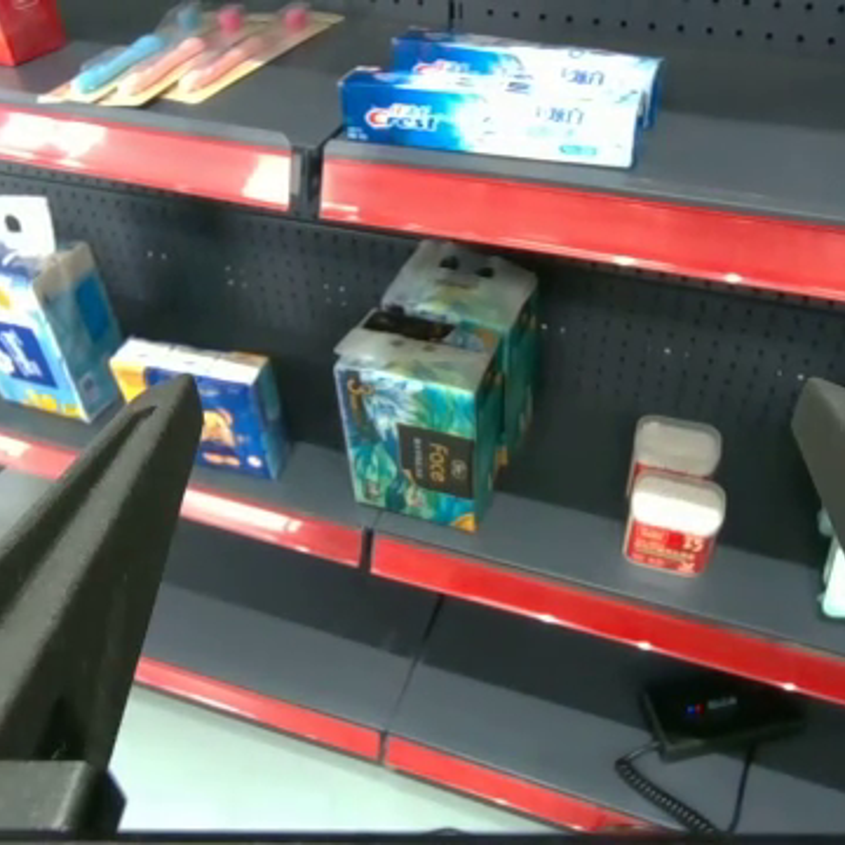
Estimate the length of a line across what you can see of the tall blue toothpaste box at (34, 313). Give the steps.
True span: about 18.7 cm
Opposite edges: (8, 247), (76, 417)
Span in the image = sqrt((76 - 8)^2 + (417 - 247)^2) = 183 px
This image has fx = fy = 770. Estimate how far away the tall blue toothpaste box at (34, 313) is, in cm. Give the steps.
Depth = focal length * true span / span in the image = 770 * 18.7 / 183 = 78.7 cm
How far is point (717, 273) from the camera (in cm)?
45.5
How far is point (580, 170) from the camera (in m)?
0.481
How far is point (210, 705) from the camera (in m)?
1.036
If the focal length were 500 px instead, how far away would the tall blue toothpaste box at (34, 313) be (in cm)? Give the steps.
Depth = focal length * true span / span in the image = 500 * 18.7 / 183 = 51.1 cm
